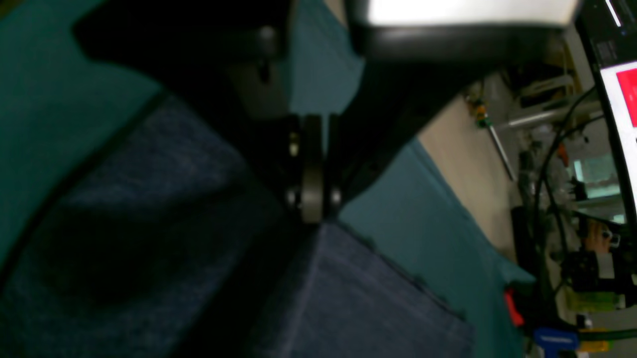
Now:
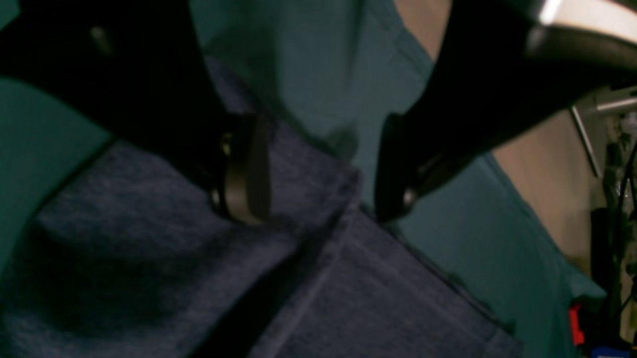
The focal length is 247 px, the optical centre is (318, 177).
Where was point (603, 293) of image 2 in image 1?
[532, 278]
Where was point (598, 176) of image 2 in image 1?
[513, 179]
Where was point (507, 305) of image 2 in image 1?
[457, 296]
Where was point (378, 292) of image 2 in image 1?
[363, 301]
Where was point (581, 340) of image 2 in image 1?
[520, 321]
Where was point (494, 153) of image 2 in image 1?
[434, 168]
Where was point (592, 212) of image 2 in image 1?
[511, 210]
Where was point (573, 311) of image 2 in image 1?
[508, 295]
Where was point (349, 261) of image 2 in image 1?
[339, 277]
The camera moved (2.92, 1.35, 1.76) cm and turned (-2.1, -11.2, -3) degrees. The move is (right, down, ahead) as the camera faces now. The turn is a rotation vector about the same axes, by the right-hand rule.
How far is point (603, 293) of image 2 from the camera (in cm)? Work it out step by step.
In image 1: (532, 278)
Lens distortion: too large to triangulate
Depth ≈ 36.1 cm
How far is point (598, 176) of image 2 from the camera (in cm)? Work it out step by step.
In image 1: (513, 179)
Lens distortion: too large to triangulate
Depth ≈ 52.0 cm
